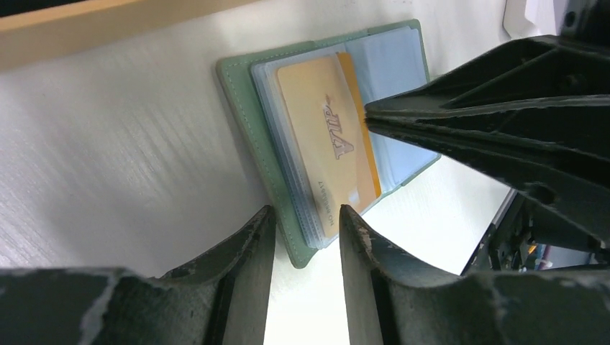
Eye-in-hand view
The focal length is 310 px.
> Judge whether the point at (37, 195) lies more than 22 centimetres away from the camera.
nope
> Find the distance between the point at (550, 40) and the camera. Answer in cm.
13.0
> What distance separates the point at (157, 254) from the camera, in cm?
12.0
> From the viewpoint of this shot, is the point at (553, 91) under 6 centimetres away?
nope
